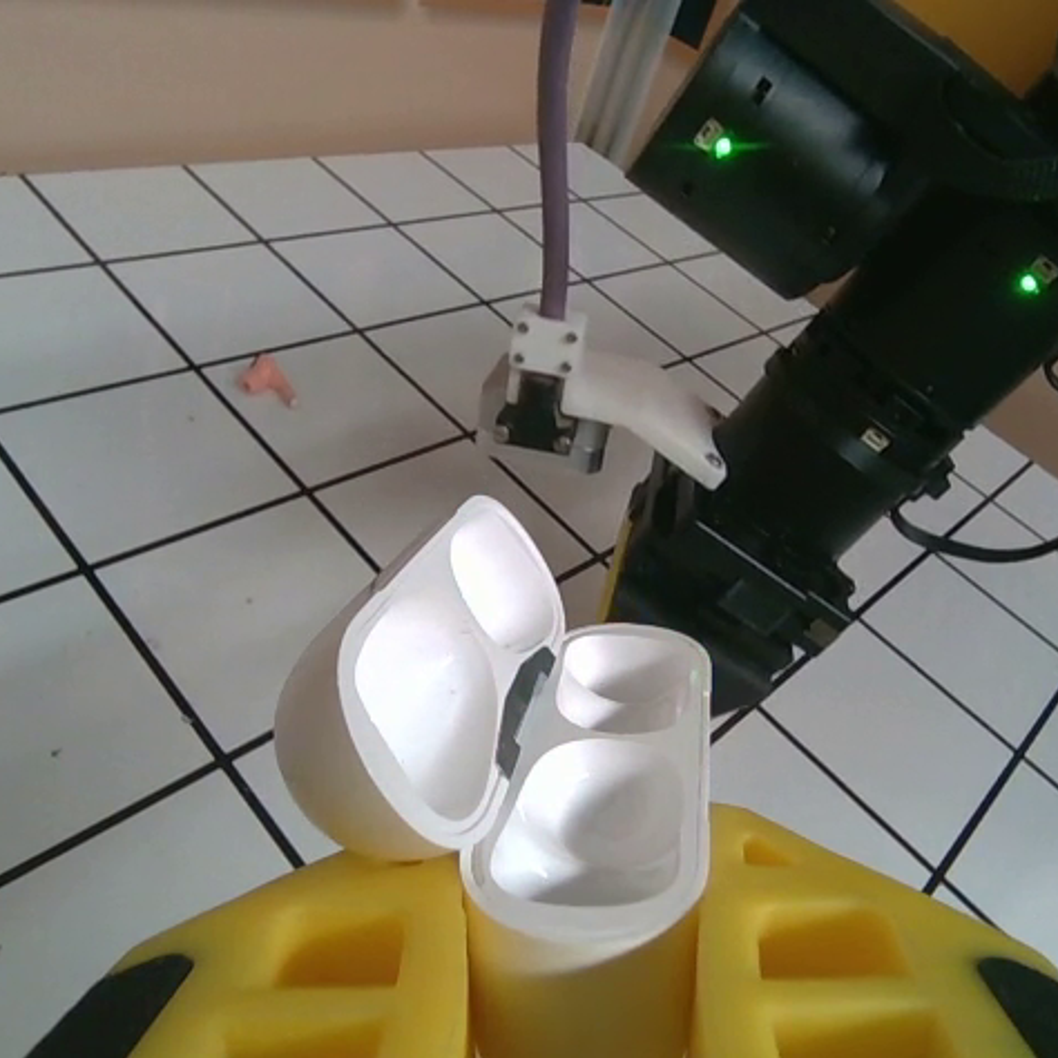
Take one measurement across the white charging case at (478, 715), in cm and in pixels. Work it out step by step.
True size ~ 3.8 cm
Edges: (338, 616), (706, 877)
Size in pixels = sqrt((706 - 338)**2 + (877 - 616)**2) = 451 px
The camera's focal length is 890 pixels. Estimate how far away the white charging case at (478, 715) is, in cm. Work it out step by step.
Distance from the camera = focal length * true size / size in pixels = 890 * 3.8 / 451 = 7.5 cm
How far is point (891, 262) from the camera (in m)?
0.236
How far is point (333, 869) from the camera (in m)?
0.076
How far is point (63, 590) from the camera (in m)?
0.329
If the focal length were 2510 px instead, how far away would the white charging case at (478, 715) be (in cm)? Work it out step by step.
Distance from the camera = focal length * true size / size in pixels = 2510 * 3.8 / 451 = 21.1 cm
